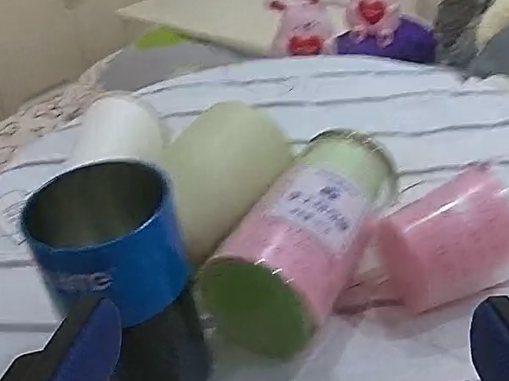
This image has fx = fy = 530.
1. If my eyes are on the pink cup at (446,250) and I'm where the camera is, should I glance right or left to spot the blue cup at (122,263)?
left
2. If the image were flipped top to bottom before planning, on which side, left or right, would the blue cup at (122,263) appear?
left
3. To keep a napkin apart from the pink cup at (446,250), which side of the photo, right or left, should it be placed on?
left
